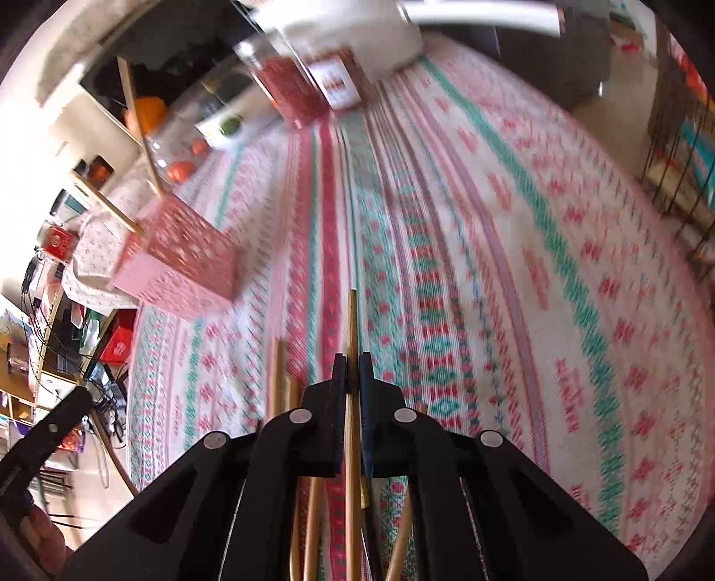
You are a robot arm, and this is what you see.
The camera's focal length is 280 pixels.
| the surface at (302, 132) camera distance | 0.319 m. |
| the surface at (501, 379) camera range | 0.131 m. |
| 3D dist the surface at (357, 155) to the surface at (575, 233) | 0.213 m. |
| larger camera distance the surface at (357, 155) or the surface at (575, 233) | The surface at (357, 155). |
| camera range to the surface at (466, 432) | 0.127 m. |
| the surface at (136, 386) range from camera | 0.264 m. |
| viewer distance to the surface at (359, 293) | 0.189 m. |
